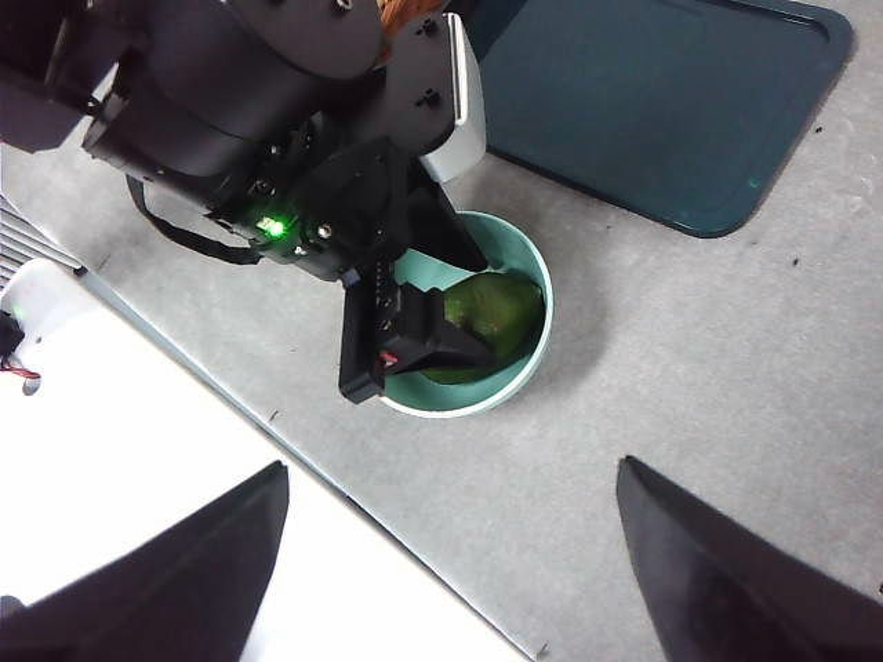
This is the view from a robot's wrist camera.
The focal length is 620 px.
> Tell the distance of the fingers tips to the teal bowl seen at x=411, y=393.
22.2cm
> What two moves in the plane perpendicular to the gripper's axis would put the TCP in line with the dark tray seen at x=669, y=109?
13.6cm right / 5.9cm up
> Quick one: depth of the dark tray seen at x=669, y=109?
39.1cm
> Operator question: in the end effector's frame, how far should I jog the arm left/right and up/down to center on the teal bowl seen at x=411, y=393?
2.3cm left / 8.6cm down
